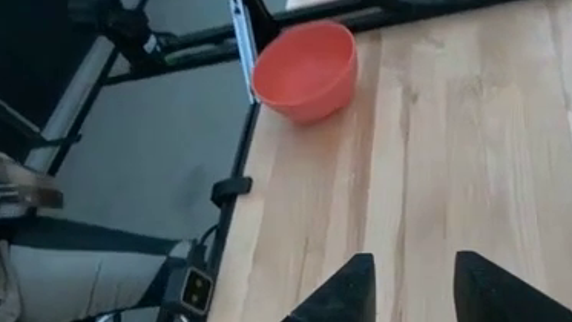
camera to the point at (x=390, y=203) distance pls
(Unit: millimetres) Roughly is fine. 564 mm
Estimate how far from the lens the point at (x=212, y=13) is. (Unit: millimetres) Roughly is fine. 2851 mm
the point at (x=525, y=276) further from lens than the point at (x=551, y=308)
Yes or no? Yes
Which is farther out, the point at (x=445, y=197) or the point at (x=34, y=246)? The point at (x=34, y=246)
